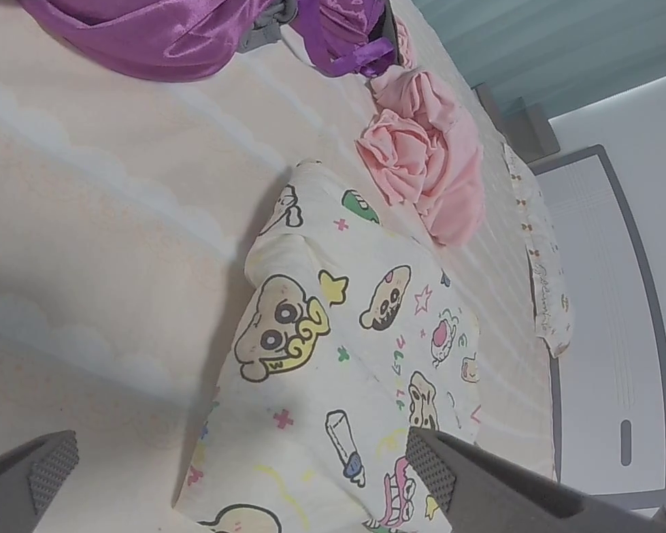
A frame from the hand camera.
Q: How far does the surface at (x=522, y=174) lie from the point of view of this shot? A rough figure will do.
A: About 132 centimeters
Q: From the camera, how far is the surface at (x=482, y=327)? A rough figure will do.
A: About 55 centimeters
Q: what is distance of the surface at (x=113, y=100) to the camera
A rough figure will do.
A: About 14 centimeters
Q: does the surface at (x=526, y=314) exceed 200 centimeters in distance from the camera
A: No
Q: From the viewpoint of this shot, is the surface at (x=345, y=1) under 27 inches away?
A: Yes
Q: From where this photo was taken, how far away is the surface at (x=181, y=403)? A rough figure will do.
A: About 14 centimeters
